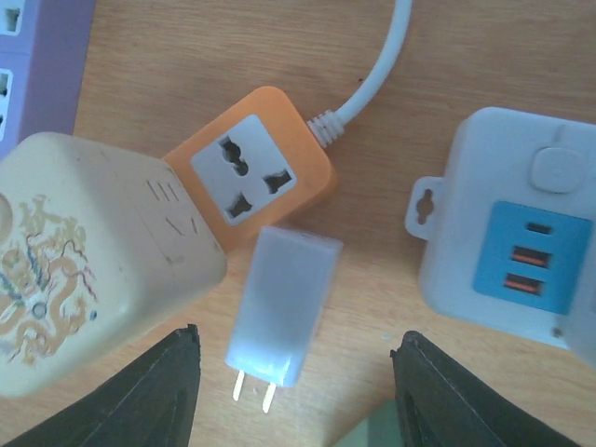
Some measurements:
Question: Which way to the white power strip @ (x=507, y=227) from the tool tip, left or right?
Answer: Right, I think.

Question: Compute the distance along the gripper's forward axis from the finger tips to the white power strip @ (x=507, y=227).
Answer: Approximately 4.3 centimeters.

